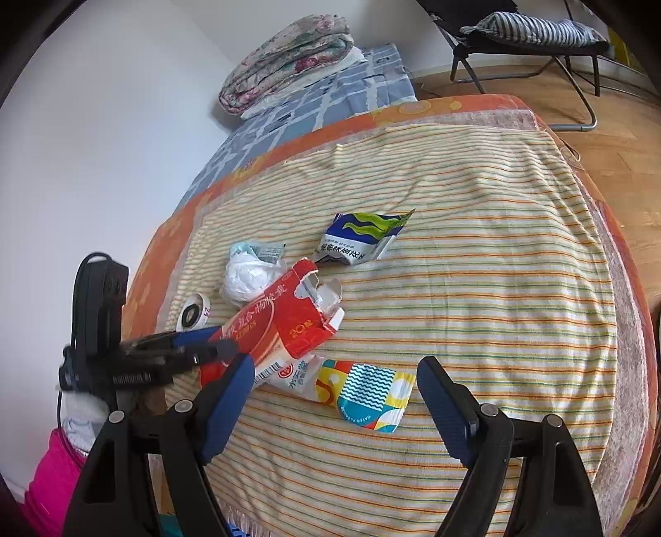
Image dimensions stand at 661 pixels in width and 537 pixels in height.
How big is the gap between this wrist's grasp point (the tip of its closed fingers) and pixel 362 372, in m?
0.05

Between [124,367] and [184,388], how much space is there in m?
0.17

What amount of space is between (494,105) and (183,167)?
119.8cm

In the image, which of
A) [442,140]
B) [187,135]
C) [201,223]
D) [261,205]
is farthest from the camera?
[187,135]

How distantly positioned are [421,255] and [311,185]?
0.642 ft

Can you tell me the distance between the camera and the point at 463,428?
2.58 inches

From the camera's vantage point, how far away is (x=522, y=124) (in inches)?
8.28

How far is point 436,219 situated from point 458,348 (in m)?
0.12

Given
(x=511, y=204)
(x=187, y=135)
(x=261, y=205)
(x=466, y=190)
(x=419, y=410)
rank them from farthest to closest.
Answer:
1. (x=187, y=135)
2. (x=261, y=205)
3. (x=466, y=190)
4. (x=511, y=204)
5. (x=419, y=410)

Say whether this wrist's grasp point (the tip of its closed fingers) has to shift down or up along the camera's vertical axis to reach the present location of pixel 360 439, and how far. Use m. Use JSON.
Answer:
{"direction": "down", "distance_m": 0.071}

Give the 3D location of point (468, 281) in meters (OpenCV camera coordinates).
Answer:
(0.104, -0.004, 0.174)

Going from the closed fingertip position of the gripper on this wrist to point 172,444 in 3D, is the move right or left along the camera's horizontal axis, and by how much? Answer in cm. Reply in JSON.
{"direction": "left", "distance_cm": 4.8}

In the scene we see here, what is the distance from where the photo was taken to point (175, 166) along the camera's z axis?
2.971 feet

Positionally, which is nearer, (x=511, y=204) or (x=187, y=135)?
(x=511, y=204)

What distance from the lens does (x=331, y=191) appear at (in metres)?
0.30

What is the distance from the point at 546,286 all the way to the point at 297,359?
20.0 centimetres

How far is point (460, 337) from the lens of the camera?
0.16 m

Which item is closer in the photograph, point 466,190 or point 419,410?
point 419,410

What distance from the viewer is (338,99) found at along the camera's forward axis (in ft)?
1.92

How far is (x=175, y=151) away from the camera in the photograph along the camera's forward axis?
898 millimetres

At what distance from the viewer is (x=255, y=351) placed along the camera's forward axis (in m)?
0.19

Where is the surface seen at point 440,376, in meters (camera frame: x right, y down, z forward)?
(0.044, 0.036, 0.092)

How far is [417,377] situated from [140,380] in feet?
0.58

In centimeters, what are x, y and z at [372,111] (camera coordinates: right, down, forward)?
(8.0, -34.6, 40.9)

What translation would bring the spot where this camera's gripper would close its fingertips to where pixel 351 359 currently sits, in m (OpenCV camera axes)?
(0.014, 0.019, 0.062)

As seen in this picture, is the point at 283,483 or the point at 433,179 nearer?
the point at 283,483

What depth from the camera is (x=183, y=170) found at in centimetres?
94.6
